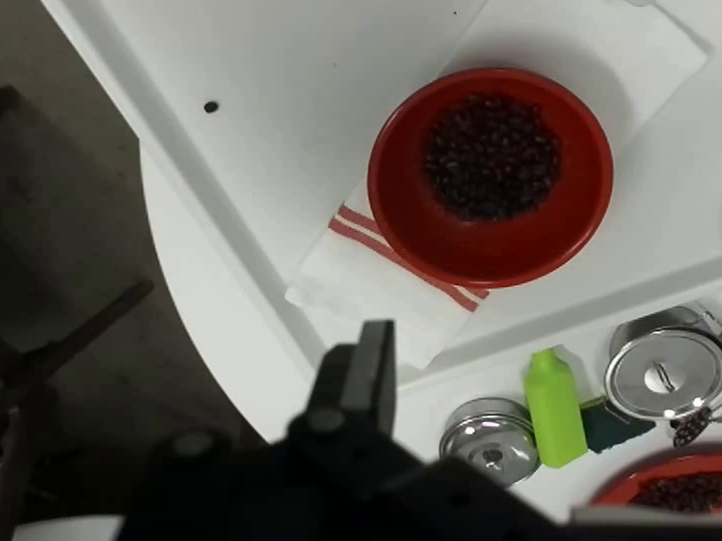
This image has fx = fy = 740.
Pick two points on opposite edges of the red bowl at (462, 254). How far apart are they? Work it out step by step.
Actual size ≈ 16.0 cm
Edges: (368, 178), (612, 178)
Size in pixels = 612 - 368 = 244 px
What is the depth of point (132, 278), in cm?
142.9
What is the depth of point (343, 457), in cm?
10.8
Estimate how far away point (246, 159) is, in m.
0.548
